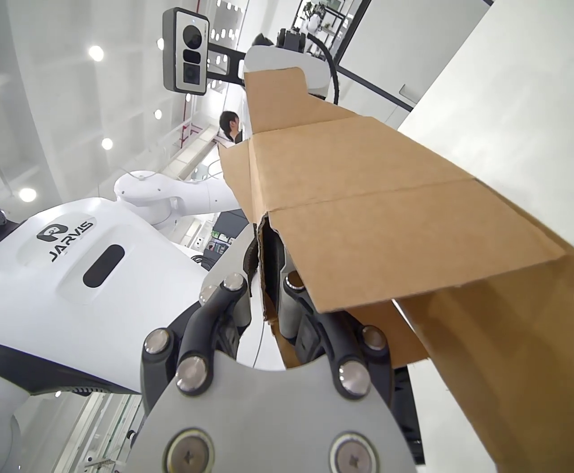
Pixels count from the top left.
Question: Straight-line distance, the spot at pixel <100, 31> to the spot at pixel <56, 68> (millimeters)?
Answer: About 1004 mm.

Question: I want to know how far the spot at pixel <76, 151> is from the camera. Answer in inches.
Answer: The spot at pixel <76, 151> sits about 138.4 in away.

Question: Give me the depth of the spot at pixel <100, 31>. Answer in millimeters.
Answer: I'd estimate 3110 mm.

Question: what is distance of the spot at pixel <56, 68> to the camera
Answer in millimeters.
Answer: Roughly 2745 mm from the viewpoint.

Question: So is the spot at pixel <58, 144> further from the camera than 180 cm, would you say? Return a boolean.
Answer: true

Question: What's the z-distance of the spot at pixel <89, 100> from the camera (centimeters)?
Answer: It's about 340.4 cm away.

